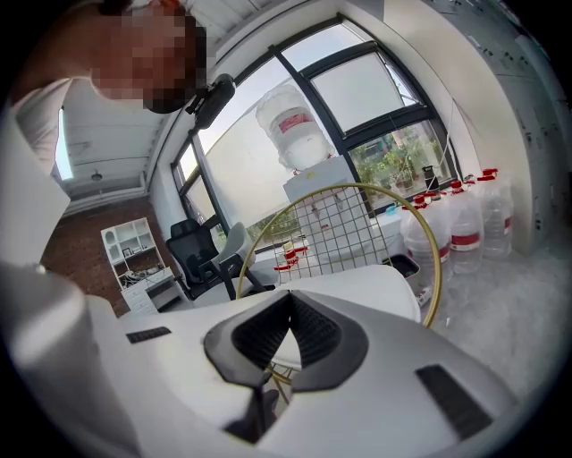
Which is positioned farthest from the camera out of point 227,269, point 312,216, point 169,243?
point 169,243

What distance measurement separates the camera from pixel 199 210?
85.68 inches

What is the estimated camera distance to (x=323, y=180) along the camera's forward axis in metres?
0.505

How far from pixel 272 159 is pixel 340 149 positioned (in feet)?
2.226

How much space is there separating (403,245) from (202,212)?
2.700m

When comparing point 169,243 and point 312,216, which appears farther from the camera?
point 169,243

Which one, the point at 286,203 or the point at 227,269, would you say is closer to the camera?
the point at 227,269

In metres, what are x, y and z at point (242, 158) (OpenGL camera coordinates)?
(-0.525, 0.791, -1.443)

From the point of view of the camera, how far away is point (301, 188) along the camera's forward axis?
1.778 ft

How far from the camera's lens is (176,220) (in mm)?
2023

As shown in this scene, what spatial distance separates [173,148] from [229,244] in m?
2.339

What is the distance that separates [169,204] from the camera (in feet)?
6.425

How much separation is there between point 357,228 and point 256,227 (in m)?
1.393

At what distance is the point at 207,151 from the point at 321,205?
6.735 feet

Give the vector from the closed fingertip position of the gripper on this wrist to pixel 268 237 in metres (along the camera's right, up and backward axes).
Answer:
(-0.227, -0.089, -1.555)

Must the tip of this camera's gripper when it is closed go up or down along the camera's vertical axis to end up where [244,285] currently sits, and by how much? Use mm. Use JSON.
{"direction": "down", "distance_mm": 279}

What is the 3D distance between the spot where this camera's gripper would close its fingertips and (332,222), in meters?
0.369

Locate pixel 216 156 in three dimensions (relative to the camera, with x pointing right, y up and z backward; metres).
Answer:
(-0.976, 0.968, -1.615)

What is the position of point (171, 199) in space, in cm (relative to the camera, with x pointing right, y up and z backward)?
(-214.1, 49.9, -200.3)

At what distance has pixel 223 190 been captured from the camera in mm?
1727

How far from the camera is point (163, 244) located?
236.5 centimetres

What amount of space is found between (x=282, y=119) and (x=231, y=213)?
1.493 metres

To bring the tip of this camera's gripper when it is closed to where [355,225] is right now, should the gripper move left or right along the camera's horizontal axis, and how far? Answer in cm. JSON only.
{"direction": "right", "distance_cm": 21.7}

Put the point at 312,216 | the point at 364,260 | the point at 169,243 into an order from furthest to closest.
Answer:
1. the point at 169,243
2. the point at 312,216
3. the point at 364,260

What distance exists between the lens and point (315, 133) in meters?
0.538

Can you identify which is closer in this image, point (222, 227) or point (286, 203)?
point (286, 203)

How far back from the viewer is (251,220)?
65.14 inches
